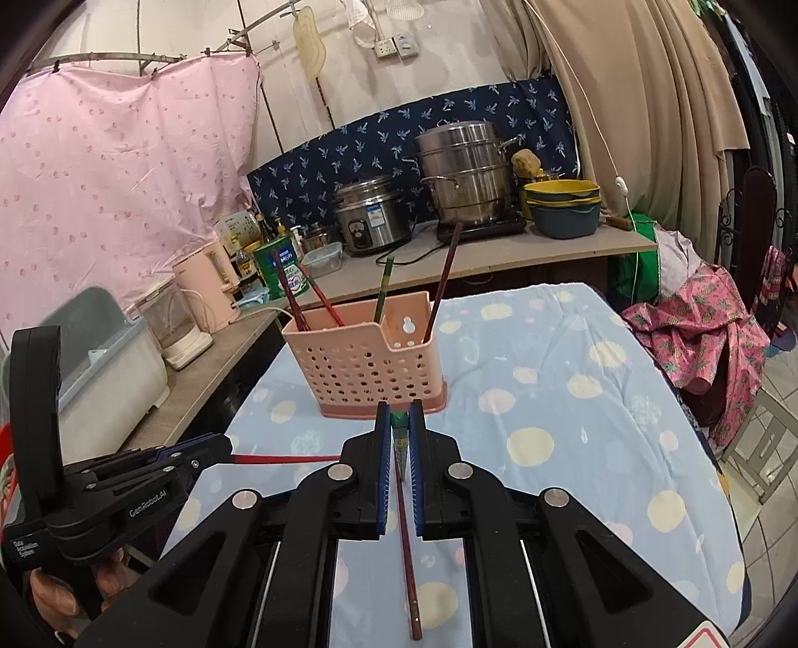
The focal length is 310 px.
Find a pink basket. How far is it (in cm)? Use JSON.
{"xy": [355, 365], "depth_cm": 37.6}
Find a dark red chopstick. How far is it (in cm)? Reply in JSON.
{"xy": [442, 286], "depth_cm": 35.7}
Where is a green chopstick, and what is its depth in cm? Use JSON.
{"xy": [380, 298], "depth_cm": 32.2}
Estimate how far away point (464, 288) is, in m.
0.777
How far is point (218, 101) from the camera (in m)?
0.872
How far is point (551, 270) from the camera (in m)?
0.796
